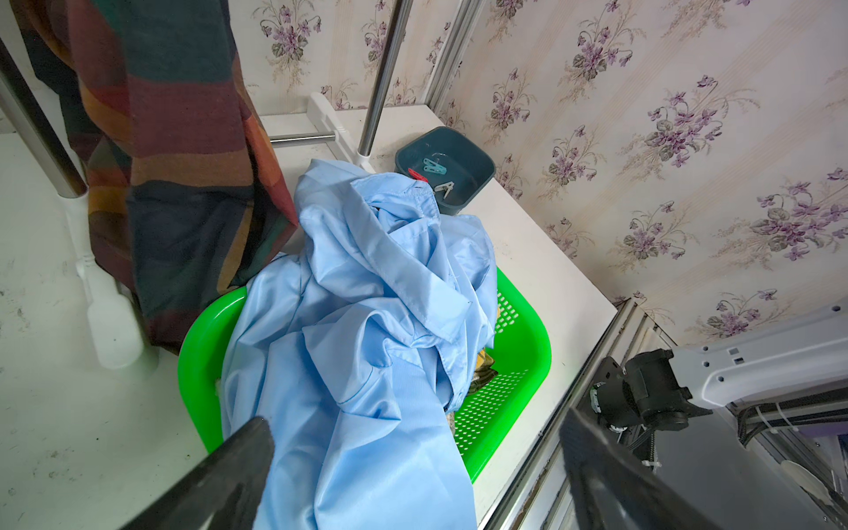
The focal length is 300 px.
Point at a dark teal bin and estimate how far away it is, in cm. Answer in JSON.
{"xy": [443, 146], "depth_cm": 70.5}
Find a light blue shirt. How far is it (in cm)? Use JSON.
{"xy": [363, 328], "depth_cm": 21.5}
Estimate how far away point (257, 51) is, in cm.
51.1
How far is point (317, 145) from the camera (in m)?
0.58
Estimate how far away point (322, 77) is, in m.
0.62
